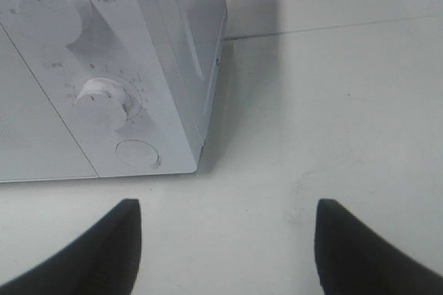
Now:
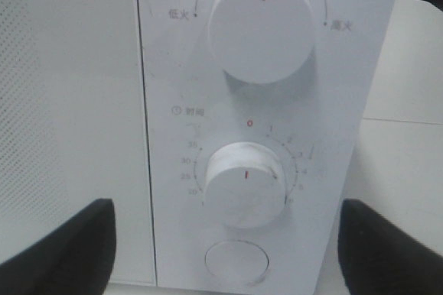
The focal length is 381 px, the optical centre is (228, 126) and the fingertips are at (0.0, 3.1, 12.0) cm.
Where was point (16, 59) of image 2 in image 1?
out of view
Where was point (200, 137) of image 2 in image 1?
[68, 80]
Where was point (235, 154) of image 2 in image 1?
[87, 87]
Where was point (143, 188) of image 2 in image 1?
[55, 116]
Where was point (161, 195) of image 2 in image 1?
[68, 119]
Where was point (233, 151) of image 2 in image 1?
[87, 85]
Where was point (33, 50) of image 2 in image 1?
out of view
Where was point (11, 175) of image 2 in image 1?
out of view
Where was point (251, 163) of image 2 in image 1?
[93, 90]
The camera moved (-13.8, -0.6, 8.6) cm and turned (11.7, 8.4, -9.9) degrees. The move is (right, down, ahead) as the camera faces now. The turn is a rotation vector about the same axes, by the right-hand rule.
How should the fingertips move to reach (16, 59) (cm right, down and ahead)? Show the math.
Match in image 1: out of view, so can't triangulate
Estimated depth ≈ 16.1 cm
Right of the camera = (x − centre x) × depth / focal length = (16 − 228) × 16.1 / 381 = -9.0 cm
Down from the camera = (y − centre y) × depth / focal length = (59 − 126) × 16.1 / 381 = -2.8 cm
From the fingertips = (right, down, depth) − fingertips = (-9.0, -2.8, 16.1) − (0.0, 3.1, 12.0) = (-9.0, -5.9, 4.1) cm
If I closed now, would that point be between the fingertips? no
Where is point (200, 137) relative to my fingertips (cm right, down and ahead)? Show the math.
Match in image 1: (68, 80)
Lens distortion: small
With the camera's turn undone = (68, 80) rotated by (-11.7, -8.4, 9.9) degrees = (4, 124)
Shift in x = 4 − 200 = -196 px
Pixels from centre = 4 − 228 = -224 px
Depth = (focal length × move right − pixels from centre × move ahead) / shift = (381 × (-13.8) − (-224) × 8.6) / (-196) = (-5257.8 − (-1926.4)) / (-196) = -3331.4 / (-196) = 17.0 cm
Right of the camera = (x − centre x) × depth / focal length = (200 − 228) × 17.0 / 381 = -1.2 cm
Down from the camera = (y − centre y) × depth / focal length = (137 − 126) × 17.0 / 381 = 0.5 cm
From the fingertips = (right, down, depth) − fingertips = (-1.2, 0.5, 17.0) − (0.0, 3.1, 12.0) = (-1.2, -2.6, 5.0) cm
If I closed now, would that point be between the fingertips? no
